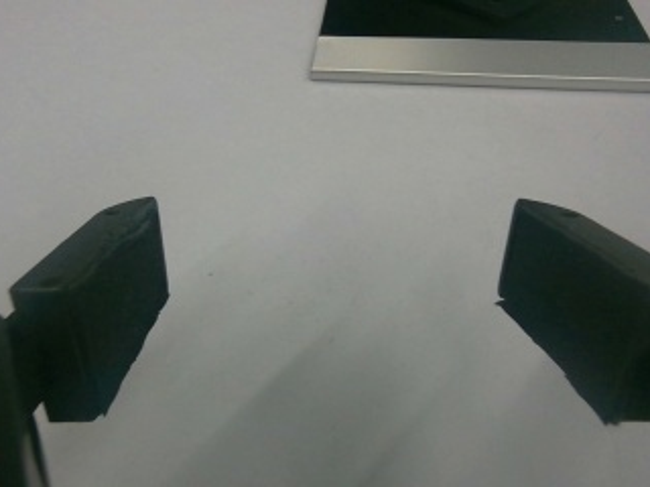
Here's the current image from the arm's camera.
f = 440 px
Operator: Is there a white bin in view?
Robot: nope
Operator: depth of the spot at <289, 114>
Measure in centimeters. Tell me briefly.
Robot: The scene depth at the spot at <289, 114> is 20.9 cm.
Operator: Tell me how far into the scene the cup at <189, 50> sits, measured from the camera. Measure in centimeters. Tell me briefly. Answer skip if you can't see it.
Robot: skip
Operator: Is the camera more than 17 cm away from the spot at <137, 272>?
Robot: nope
